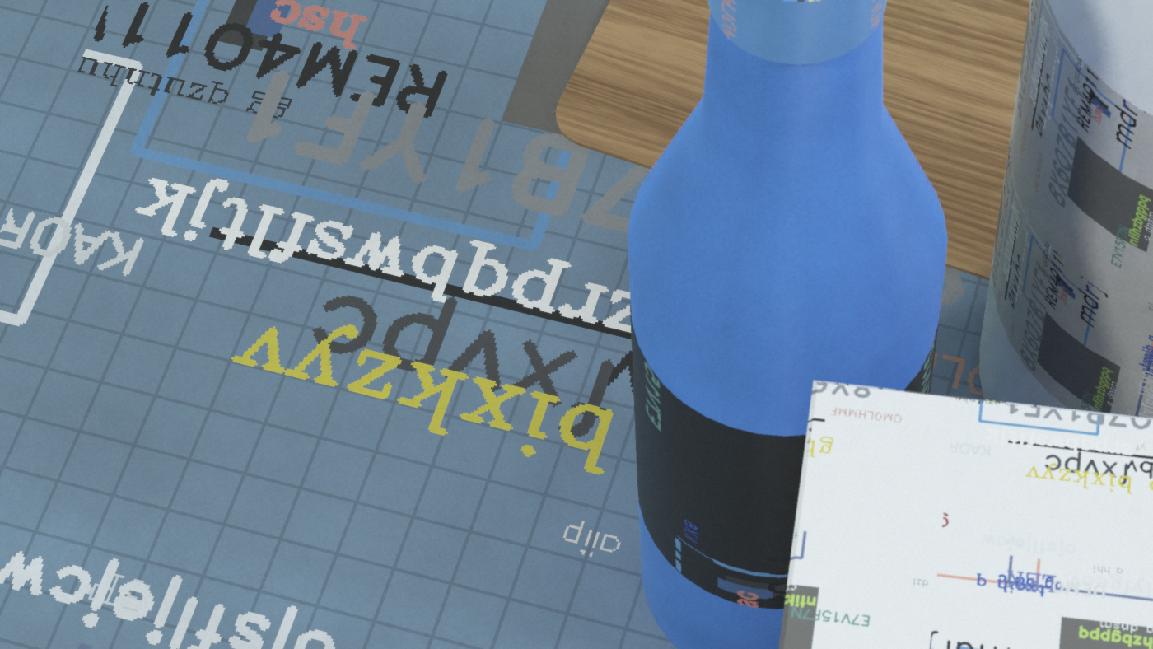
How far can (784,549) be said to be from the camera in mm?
627

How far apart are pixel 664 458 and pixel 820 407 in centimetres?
9.4

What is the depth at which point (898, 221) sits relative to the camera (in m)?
0.557

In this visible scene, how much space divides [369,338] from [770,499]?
0.157m

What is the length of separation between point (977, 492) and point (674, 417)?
94 mm

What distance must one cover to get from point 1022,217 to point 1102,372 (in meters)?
0.038

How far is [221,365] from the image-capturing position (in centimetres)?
73.3

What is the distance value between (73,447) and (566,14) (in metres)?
0.168

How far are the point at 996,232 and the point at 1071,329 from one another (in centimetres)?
4.2

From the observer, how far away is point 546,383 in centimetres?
72.7

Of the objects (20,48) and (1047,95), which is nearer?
(1047,95)

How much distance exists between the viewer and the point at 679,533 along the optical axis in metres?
0.640

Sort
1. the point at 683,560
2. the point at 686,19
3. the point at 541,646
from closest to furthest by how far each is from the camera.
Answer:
1. the point at 683,560
2. the point at 541,646
3. the point at 686,19

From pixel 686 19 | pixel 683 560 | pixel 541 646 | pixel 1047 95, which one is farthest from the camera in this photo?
pixel 686 19

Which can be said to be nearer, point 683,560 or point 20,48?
point 683,560

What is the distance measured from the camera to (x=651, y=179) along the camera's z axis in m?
0.577

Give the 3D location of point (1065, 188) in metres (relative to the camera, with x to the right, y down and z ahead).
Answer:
(0.097, -0.027, 0.613)

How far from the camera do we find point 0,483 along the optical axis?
2.358 feet

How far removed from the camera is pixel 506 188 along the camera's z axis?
756 mm

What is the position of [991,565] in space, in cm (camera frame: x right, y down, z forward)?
(6.9, 4.0, 51.3)

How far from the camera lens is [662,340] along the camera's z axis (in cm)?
57.9

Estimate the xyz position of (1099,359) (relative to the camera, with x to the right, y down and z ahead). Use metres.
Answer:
(0.109, 0.007, 0.648)
